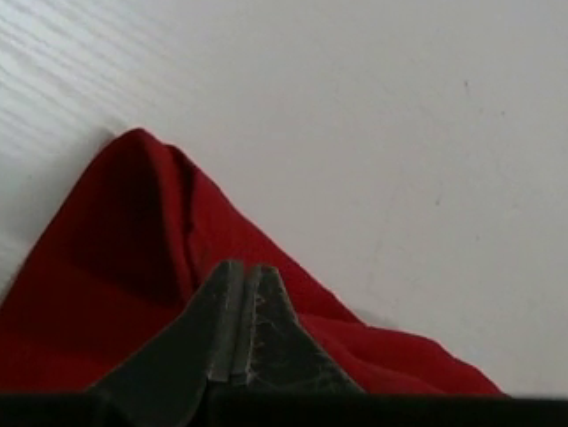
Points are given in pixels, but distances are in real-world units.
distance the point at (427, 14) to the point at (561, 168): 15.3 cm
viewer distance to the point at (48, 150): 21.5 cm
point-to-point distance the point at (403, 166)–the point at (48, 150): 16.8 cm
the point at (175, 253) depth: 23.8 cm
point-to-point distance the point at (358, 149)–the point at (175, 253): 10.5 cm
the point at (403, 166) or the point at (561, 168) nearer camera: the point at (403, 166)
